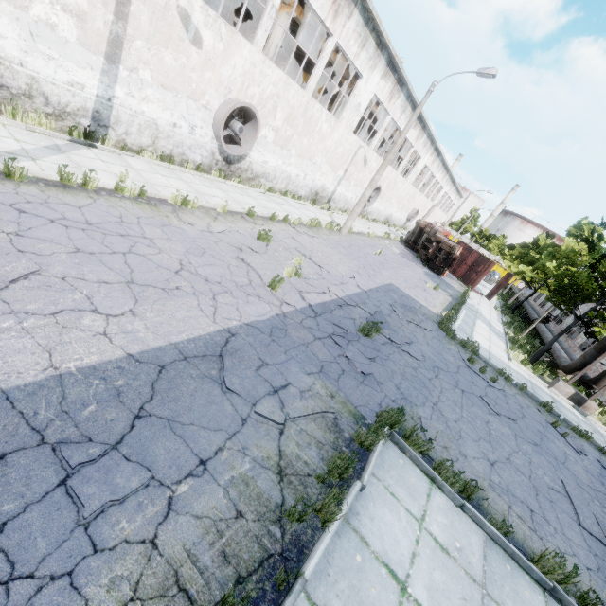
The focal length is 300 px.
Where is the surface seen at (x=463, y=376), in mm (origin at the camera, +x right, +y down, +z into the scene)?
(5293, 2420, 9992)

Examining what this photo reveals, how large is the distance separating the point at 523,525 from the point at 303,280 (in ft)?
24.4

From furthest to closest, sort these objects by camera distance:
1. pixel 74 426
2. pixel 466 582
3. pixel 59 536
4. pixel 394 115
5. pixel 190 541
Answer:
pixel 394 115 → pixel 466 582 → pixel 74 426 → pixel 190 541 → pixel 59 536

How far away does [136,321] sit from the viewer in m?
4.83

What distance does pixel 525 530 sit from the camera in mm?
5457

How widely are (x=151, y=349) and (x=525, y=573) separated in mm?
6679

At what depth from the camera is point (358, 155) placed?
76.4 feet

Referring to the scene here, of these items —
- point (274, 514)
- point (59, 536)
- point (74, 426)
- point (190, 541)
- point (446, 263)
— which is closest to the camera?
point (59, 536)

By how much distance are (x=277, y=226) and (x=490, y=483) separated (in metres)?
11.1

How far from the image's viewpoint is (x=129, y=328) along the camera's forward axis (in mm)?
4645

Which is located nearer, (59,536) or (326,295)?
(59,536)

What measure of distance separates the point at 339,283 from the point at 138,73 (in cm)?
971

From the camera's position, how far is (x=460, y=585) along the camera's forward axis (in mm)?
3967

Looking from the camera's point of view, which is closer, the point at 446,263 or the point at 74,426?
the point at 74,426

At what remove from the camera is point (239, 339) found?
5.74 meters

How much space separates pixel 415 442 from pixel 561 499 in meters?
4.54

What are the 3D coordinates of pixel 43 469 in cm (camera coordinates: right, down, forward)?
(-241, 154, 281)

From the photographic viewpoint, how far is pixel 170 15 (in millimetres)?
9672

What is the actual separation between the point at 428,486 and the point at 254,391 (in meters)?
3.37

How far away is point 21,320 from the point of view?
387 centimetres

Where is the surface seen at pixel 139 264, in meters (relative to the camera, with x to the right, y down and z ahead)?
(-3.27, -0.77, 6.07)

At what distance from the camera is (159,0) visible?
30.3ft

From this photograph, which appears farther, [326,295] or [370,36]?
[370,36]
